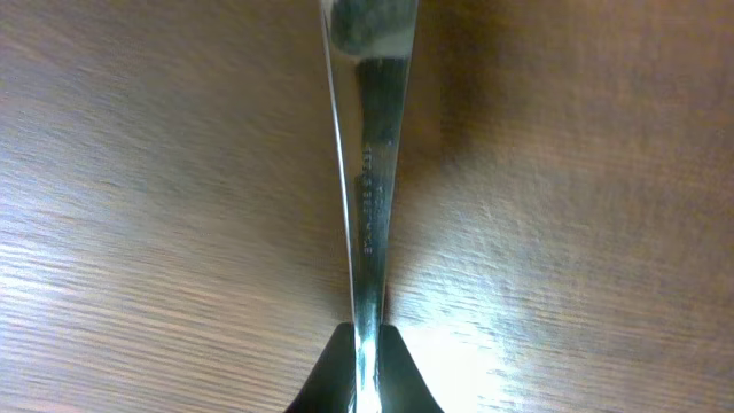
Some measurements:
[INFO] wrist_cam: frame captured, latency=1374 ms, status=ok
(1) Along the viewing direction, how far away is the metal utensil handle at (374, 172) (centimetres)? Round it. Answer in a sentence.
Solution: The metal utensil handle at (374, 172) sits about 8 centimeters away.
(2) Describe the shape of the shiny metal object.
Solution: Long, thin and tapered
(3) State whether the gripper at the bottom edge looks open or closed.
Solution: Closed or nearly closed
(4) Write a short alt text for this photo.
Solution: Shiny metal handle above a brown surface
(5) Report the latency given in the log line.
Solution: The latency is 1374 ms.
